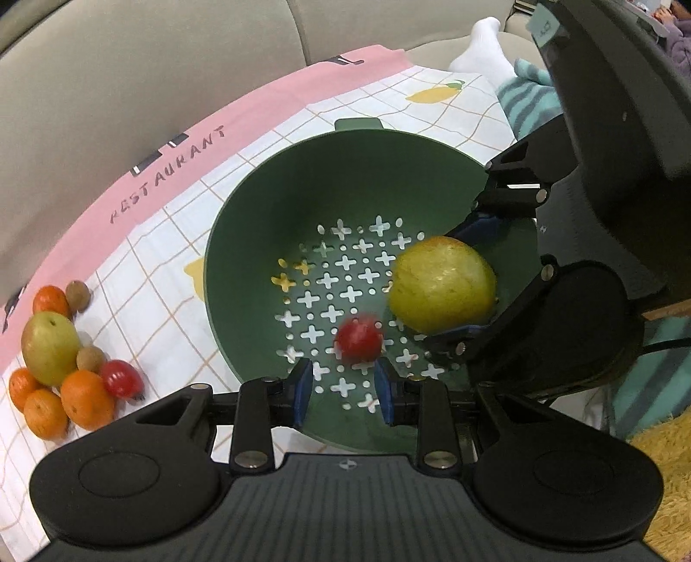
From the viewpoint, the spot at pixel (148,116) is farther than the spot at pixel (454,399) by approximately 21.1cm.
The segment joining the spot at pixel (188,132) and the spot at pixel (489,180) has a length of 35.1cm.
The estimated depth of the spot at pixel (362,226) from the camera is 25.9cm.
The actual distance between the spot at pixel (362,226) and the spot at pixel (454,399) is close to 18.7cm.
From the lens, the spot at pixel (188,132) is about 33.5cm away.
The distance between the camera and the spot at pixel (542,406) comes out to 7.6cm.
